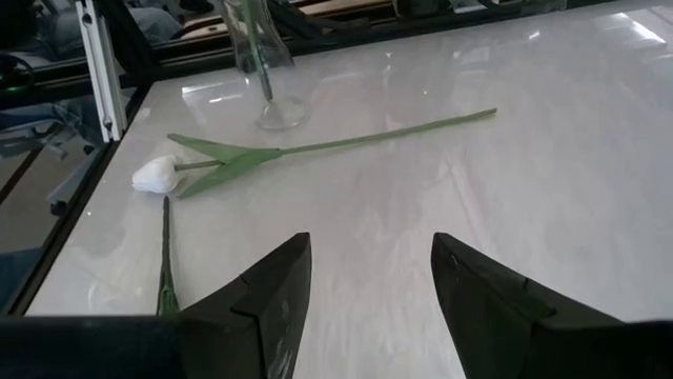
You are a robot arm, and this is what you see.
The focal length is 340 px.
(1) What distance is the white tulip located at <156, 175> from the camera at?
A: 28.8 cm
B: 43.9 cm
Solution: A
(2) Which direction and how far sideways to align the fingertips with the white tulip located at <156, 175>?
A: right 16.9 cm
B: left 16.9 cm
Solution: B
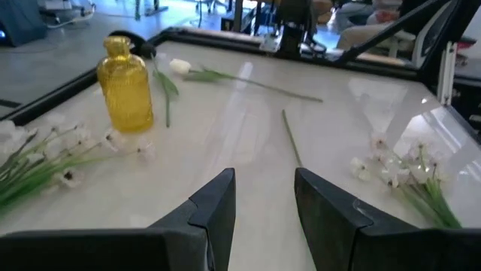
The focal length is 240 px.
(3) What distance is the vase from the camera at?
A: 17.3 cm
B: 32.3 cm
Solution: B
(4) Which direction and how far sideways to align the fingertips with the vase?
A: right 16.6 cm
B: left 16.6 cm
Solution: B
